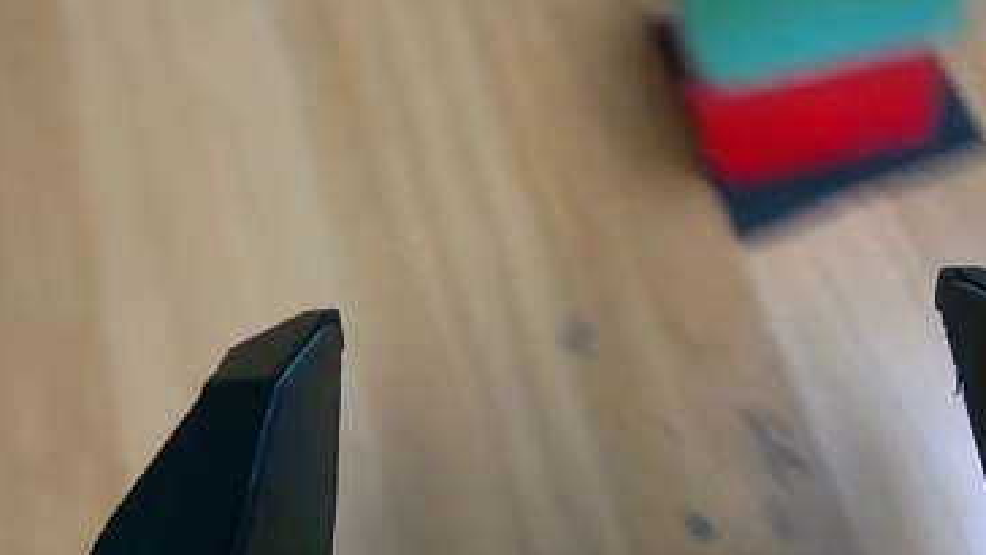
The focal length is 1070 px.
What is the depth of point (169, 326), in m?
0.234
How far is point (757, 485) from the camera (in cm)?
18.9
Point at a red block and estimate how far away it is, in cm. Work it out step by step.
Position in the image: (881, 104)
Endpoints: (698, 130), (944, 109)
Span in the image = sqrt((944 - 698)^2 + (130 - 109)^2) = 247 px
Real span ≈ 4.4 cm
Depth = focal length * real span / span in the image = 1070 * 4.4 / 247 = 19.1 cm
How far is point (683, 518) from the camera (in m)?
0.191
